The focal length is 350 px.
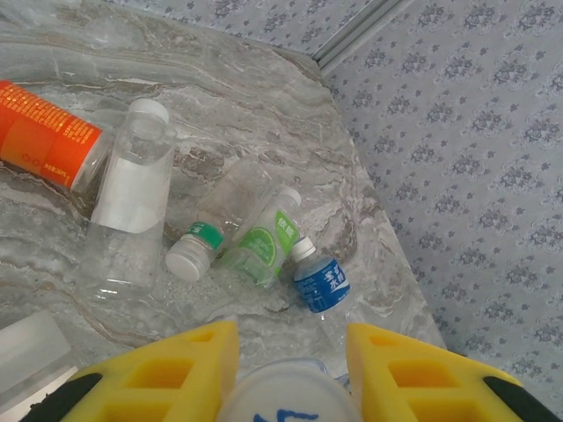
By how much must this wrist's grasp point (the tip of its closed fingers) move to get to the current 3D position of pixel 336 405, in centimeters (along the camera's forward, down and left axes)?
(-2.0, 0.6, -1.0)

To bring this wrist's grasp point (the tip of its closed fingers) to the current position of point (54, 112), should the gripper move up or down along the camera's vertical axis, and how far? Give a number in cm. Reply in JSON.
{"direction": "up", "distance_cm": 11.3}

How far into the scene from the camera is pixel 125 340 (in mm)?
300

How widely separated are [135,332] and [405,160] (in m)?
0.624

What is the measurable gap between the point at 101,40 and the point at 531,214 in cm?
71.9

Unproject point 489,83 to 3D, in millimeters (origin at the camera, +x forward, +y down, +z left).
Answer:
(616, -232, -368)

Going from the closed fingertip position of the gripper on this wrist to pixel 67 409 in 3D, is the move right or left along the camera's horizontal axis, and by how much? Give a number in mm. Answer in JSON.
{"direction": "left", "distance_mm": 36}

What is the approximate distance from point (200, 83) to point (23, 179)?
0.266 m

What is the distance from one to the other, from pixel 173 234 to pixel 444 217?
56.1cm

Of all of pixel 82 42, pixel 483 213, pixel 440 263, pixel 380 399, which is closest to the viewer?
pixel 380 399

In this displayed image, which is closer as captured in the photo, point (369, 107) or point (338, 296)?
point (338, 296)

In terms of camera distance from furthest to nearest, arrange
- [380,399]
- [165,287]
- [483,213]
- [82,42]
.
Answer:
[483,213]
[82,42]
[165,287]
[380,399]

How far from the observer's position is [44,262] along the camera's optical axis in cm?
28.1

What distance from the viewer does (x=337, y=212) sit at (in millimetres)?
594

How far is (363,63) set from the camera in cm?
75.9

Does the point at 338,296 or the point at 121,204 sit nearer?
the point at 121,204

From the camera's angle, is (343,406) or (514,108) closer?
(343,406)

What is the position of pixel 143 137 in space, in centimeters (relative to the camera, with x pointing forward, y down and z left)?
(33.4, -7.2, 13.8)

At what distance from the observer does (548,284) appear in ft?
2.012

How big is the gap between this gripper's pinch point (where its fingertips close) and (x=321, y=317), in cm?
40.0

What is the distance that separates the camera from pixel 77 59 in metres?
0.370

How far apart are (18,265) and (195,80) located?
32.1 centimetres

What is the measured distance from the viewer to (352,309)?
52.6cm

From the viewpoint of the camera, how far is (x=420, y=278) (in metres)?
0.761

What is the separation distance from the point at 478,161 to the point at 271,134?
1.323 ft

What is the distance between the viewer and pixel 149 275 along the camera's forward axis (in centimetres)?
33.6

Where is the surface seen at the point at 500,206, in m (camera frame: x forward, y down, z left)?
(0.640, -0.010, -0.403)
